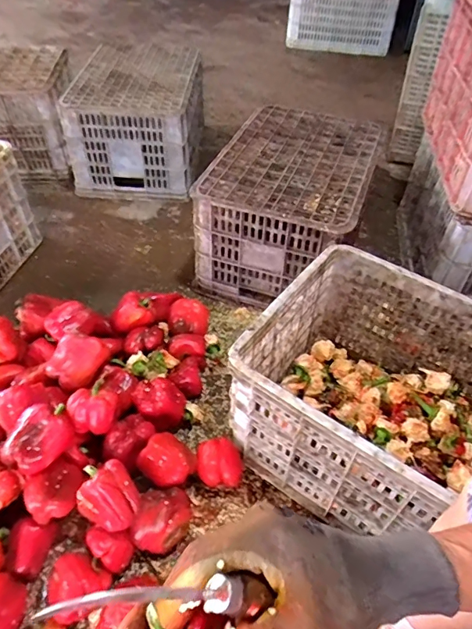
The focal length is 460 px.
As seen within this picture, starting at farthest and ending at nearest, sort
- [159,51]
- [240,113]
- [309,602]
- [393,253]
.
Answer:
[240,113]
[159,51]
[393,253]
[309,602]

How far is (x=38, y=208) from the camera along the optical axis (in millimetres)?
1336

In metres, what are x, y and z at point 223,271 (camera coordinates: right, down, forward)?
(-0.030, -0.099, 1.075)

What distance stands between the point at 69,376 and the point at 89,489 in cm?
23.6

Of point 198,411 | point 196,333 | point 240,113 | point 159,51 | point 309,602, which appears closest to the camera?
point 309,602

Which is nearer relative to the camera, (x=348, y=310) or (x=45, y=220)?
(x=348, y=310)

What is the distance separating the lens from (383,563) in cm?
26.8

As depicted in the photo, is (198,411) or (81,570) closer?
(81,570)

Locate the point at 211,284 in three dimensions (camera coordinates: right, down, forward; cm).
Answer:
(-5.9, -7.2, 111.3)

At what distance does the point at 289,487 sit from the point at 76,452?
358mm

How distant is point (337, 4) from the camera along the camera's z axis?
220.4 cm

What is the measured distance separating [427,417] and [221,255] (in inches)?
21.01

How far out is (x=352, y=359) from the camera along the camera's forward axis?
3.180 ft

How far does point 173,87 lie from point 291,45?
4.586ft

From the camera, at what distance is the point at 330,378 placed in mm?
917

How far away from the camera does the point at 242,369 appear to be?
0.635 meters

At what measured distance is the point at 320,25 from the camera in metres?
2.276

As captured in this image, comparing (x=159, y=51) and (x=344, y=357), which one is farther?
(x=159, y=51)

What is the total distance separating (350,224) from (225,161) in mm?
336

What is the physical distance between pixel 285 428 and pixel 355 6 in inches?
90.93

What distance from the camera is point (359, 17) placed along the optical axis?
2244 millimetres

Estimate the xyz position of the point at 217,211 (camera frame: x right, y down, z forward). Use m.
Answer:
(-0.038, -0.213, 0.955)

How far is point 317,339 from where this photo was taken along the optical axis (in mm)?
979
